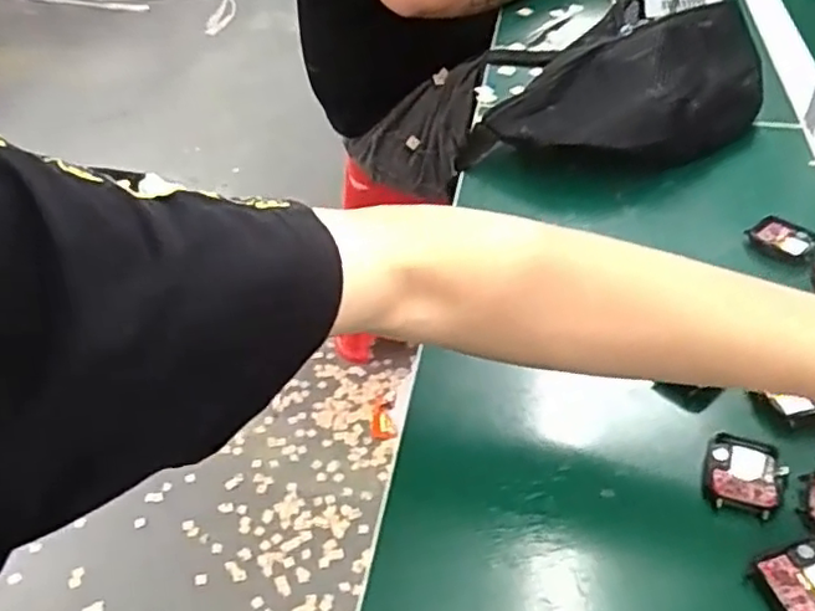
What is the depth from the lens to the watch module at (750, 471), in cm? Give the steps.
Edges: (702, 466), (784, 486)
Actual size across the view ≈ 4.4 cm
Size in pixels = sqrt((784 - 702)^2 + (486 - 466)^2) = 84 px
Focal length ≈ 740 px
Depth = focal length * actual size / size in pixels = 740 * 4.4 / 84 = 38.8 cm
